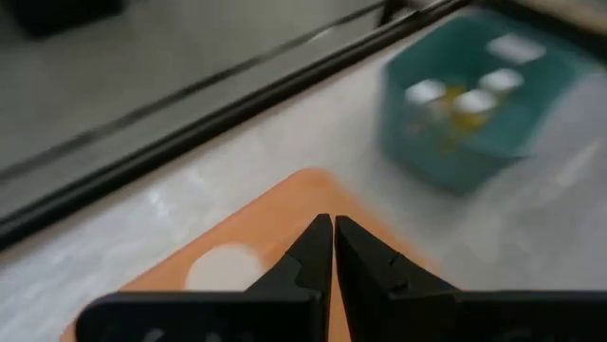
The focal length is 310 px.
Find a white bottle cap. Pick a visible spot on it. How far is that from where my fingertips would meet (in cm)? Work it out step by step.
Where the fingertips would meet: at (334, 227), depth ≈ 11.0 cm
White bottle cap: at (503, 81), depth ≈ 30.7 cm
Forward = object depth - fingertip depth = 30.7 - 11.0 = 19.7 cm
Right of the fingertips ≈ 18.8 cm
Down from the fingertips ≈ -11.2 cm
Distance = √(forward² + right² + down²) = √(19.7² + 18.8² + (-11.2)²) = 29.4 cm
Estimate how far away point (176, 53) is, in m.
1.79
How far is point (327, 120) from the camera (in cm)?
35.4
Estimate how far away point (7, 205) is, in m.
1.19
